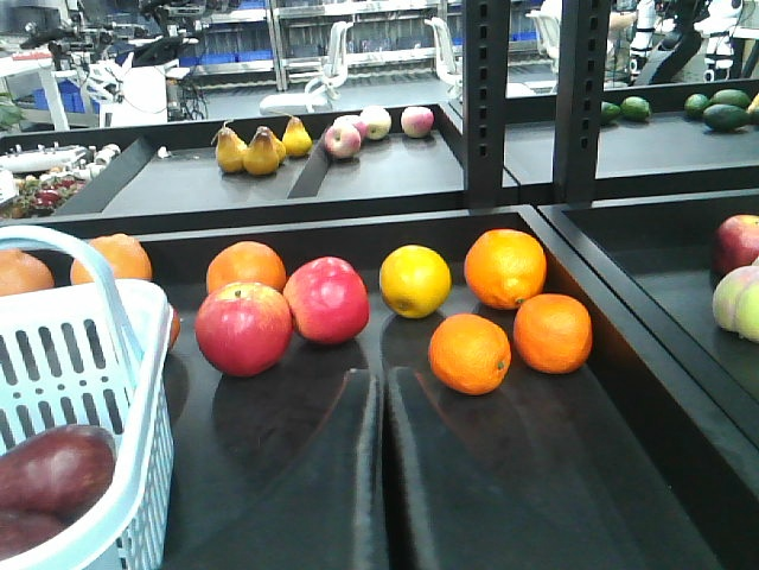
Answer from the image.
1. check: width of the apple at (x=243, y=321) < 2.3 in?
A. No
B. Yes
A.
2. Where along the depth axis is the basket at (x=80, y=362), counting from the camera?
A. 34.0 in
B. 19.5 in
B.
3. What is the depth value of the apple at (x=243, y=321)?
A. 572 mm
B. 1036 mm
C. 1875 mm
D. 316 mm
A.
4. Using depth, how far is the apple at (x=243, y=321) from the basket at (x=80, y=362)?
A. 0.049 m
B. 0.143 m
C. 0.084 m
B.
